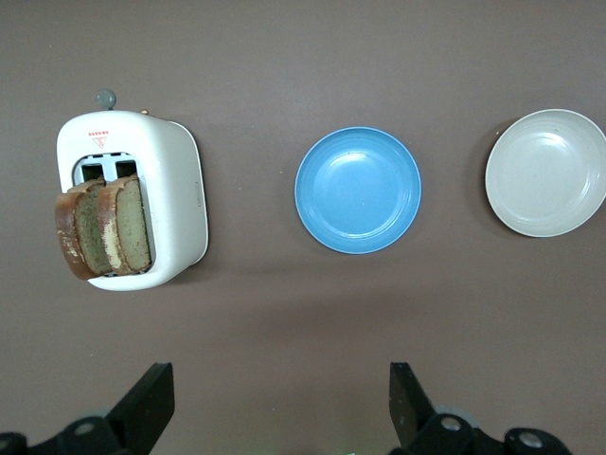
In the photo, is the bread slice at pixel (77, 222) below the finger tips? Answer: No
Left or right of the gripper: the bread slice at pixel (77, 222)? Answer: Left
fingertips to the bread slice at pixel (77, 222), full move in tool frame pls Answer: 23.2 centimetres to the left, 5.2 centimetres up and 22.6 centimetres forward
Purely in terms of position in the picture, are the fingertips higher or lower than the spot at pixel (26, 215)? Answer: Lower
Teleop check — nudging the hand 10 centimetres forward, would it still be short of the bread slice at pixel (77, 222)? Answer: Yes
